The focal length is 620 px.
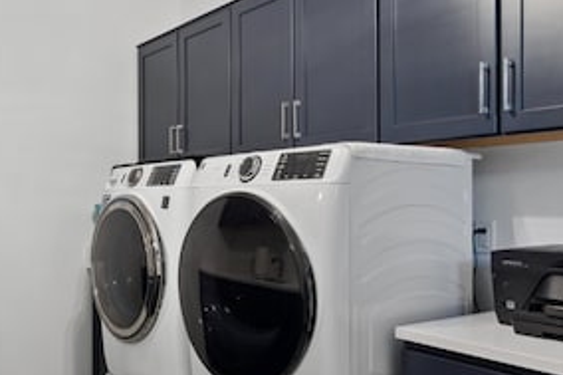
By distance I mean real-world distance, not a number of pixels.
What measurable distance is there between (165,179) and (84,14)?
1496mm

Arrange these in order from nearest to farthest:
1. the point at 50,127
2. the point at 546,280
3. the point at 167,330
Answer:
the point at 546,280, the point at 167,330, the point at 50,127

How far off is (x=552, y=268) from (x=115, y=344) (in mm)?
1615

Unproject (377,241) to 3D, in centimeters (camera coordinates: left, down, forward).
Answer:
(-25, 15, 180)

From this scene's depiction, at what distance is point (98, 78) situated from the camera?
3.35 m

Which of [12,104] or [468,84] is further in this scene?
[12,104]

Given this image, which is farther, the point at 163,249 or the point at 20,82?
the point at 20,82

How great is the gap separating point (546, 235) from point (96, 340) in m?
2.15

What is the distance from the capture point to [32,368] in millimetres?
3039

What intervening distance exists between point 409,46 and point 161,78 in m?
1.52

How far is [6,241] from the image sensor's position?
9.75 ft

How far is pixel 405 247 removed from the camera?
1881mm

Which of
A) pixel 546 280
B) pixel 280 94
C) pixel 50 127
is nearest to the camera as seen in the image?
pixel 546 280

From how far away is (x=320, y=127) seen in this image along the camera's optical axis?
244 centimetres

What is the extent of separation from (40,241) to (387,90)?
1.91m

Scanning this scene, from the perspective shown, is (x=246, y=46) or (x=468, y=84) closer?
(x=468, y=84)

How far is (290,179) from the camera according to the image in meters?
1.80

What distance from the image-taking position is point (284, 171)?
1.83 m

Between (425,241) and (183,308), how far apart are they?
0.81 m

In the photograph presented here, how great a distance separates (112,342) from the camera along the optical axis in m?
2.53

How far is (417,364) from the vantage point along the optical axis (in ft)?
5.71

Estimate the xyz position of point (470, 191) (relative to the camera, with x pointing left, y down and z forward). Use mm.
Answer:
(-574, 17, 2116)

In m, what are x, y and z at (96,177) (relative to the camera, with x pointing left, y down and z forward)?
(1.02, -0.06, 3.31)
